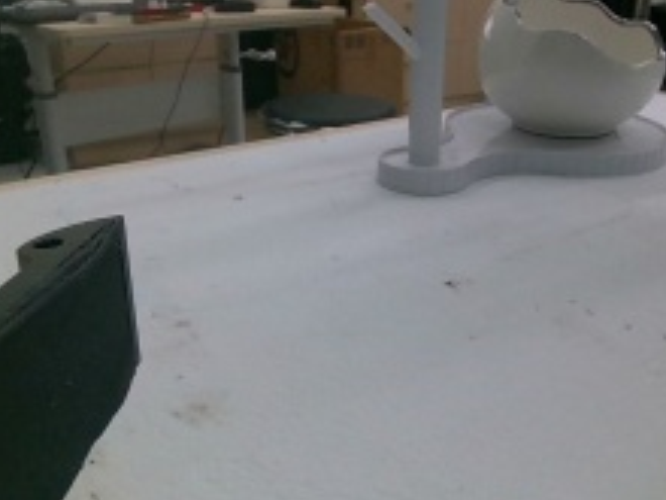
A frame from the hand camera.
**From the camera, how far is the white bowl in mm?**
About 418 mm

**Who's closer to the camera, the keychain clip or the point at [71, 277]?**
Not in the image

